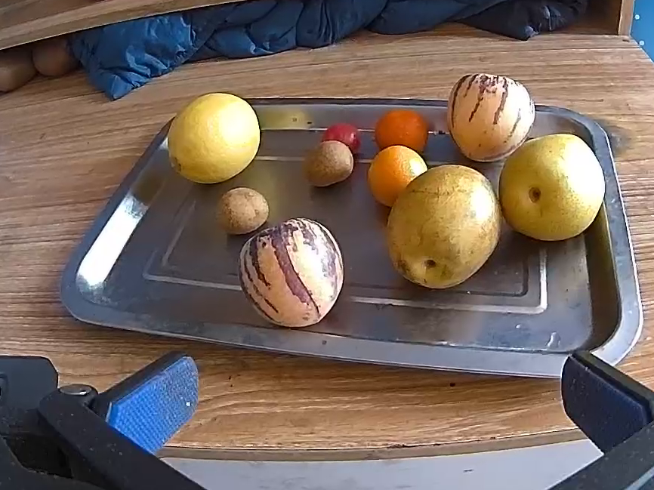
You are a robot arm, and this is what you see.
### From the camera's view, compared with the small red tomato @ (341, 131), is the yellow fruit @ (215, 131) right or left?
left

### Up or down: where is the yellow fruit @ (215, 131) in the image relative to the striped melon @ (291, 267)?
up

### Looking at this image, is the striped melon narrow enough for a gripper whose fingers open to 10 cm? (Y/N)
Y

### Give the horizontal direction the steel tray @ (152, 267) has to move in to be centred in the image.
right

